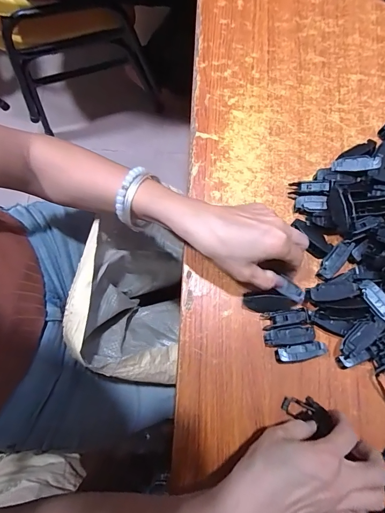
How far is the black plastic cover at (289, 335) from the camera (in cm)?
34.9
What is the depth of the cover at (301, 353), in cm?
34.6
